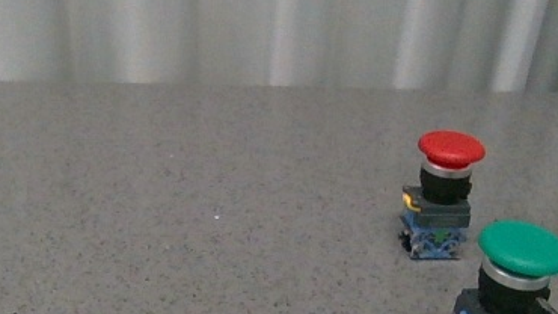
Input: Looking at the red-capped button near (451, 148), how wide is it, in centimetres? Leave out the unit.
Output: 3.7
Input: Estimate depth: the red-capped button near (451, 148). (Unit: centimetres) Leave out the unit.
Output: 35.6
